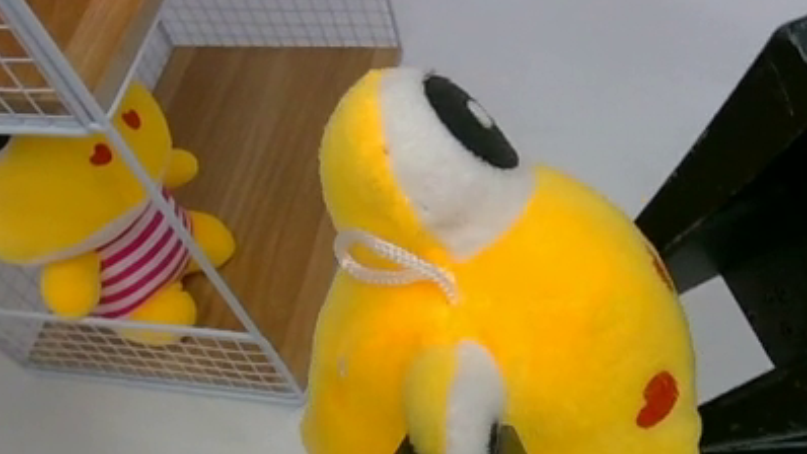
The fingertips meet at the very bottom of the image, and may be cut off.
Check the distance from my fingertips to the yellow toy near (497, 294). Answer in inches. Answer: 1.2
